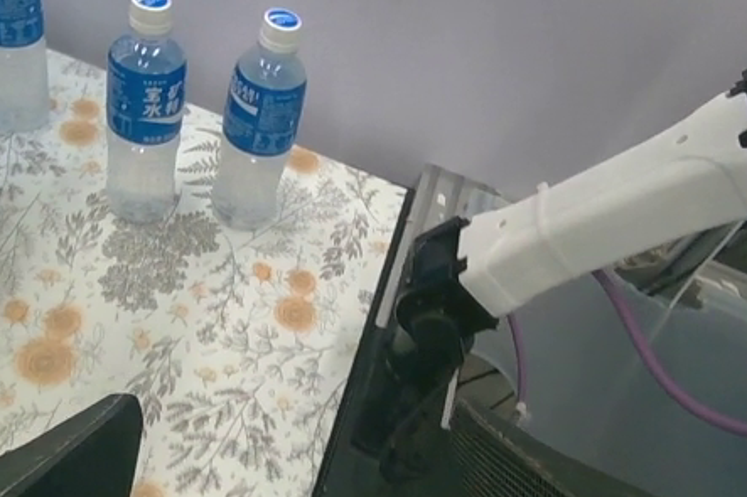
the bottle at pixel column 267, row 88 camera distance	530 mm
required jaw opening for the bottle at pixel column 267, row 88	63 mm
